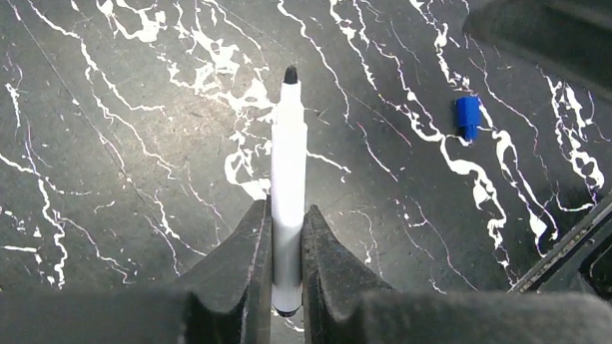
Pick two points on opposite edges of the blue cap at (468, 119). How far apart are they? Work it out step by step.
True size ≈ 3.4 cm
Endpoints: (468, 97), (468, 141)
Size in pixels = 141 − 97 = 44 px
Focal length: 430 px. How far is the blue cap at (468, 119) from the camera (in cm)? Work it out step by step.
Distance from the camera = focal length × true size ÷ size in pixels = 430 × 3.4 ÷ 44 = 33.2 cm
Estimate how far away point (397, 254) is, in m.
0.321
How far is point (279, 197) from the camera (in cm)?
12.0
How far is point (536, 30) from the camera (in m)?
0.175
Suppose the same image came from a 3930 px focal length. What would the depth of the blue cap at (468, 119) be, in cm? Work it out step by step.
Distance from the camera = focal length × true size ÷ size in pixels = 3930 × 3.4 ÷ 44 = 303.7 cm
